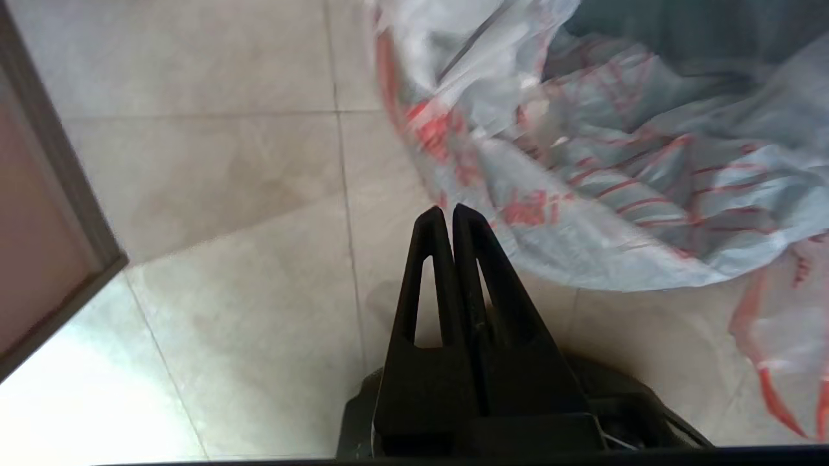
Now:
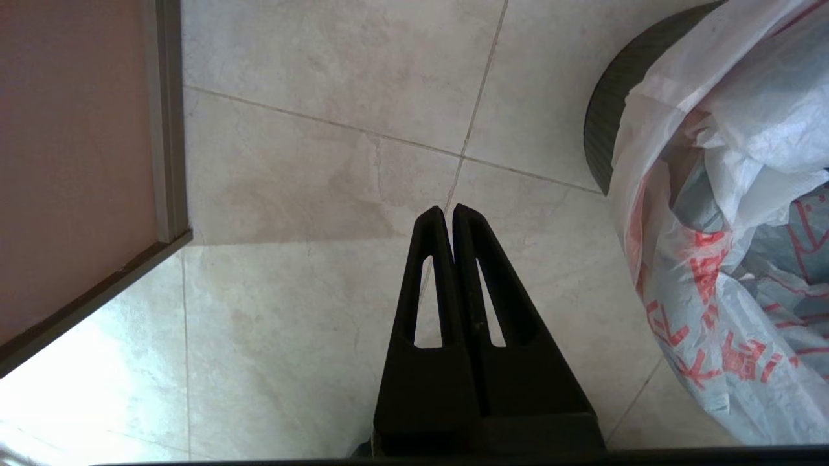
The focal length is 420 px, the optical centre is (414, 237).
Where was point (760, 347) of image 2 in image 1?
[542, 193]
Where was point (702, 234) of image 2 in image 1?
[411, 106]
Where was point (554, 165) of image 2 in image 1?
hidden
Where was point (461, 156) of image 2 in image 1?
[336, 112]
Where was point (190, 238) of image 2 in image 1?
[126, 261]
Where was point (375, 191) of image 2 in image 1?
[273, 168]
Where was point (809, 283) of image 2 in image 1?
[624, 132]
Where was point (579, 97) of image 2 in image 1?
hidden
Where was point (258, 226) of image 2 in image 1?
[182, 232]
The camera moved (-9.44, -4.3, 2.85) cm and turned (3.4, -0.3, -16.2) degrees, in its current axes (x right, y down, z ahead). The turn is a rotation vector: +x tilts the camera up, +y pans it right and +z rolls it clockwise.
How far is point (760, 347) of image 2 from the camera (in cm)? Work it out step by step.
Match in image 1: (542, 193)
Lens distortion: small
Without the rotation = (542, 193) rotated by (-3.4, 0.3, 16.2) degrees = (548, 255)
Disparity in x = 548 - 760 = -212 px
Pixels from centre = 548 - 414 = 134 px
Depth = (focal length · move right - pixels from centre · move ahead) / disparity = (420 · (-9.44) - 134 · 2.85) / (-212) = (-3964.8 - 381.9) / (-212) = -4346.7 / (-212) = 20.5 cm
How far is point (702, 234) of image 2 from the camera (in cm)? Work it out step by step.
Match in image 1: (411, 106)
Lens distortion: small
Without the rotation = (411, 106) rotated by (-3.4, 0.3, 16.2) degrees = (446, 137)
Disparity in x = 446 - 702 = -256 px
Pixels from centre = 446 - 414 = 32 px
Depth = (focal length · move right - pixels from centre · move ahead) / disparity = (420 · (-9.44) - 32 · 2.85) / (-256) = (-3964.8 - 91.2) / (-256) = -4056 / (-256) = 15.8 cm
